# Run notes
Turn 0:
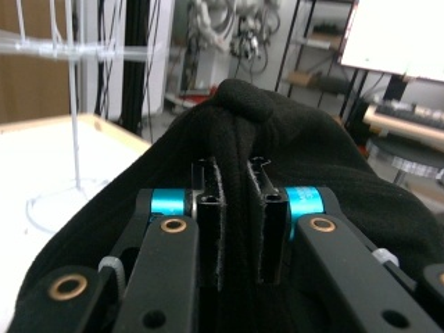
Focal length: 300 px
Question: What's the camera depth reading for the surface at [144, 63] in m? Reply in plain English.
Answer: The surface at [144, 63] sits 1.43 meters from the camera.

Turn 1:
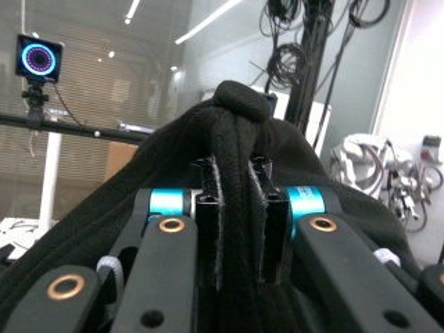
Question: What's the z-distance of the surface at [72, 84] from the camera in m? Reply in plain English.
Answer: The camera is separated from the surface at [72, 84] by 2.54 meters.

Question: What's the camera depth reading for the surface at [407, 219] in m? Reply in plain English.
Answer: The distance from the camera to the surface at [407, 219] comes out to 2.92 meters.

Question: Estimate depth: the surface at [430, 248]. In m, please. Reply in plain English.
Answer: As far as I can tell, the surface at [430, 248] is 2.99 meters from the camera.

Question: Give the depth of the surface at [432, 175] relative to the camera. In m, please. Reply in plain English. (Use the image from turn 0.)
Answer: The surface at [432, 175] sits 1.10 meters from the camera.

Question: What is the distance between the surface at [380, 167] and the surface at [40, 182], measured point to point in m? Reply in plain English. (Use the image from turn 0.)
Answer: As the crow flies, the surface at [380, 167] to the surface at [40, 182] is 1.85 meters.

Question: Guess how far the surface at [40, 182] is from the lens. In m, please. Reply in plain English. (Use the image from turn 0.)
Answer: As far as I can tell, the surface at [40, 182] is 0.43 meters from the camera.

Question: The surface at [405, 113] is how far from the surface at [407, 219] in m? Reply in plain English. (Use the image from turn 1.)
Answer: From the surface at [407, 219] to the surface at [405, 113] it is 1.26 meters.

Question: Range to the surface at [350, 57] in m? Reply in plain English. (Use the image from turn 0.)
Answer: Measured from the camera, the surface at [350, 57] is 1.56 meters away.

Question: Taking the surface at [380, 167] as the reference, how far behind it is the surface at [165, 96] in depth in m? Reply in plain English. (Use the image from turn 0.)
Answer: The surface at [165, 96] sits deeper in the scene than the surface at [380, 167], by 1.26 meters.

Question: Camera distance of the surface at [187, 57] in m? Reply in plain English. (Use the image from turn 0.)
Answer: The scene depth at the surface at [187, 57] is 3.11 meters.

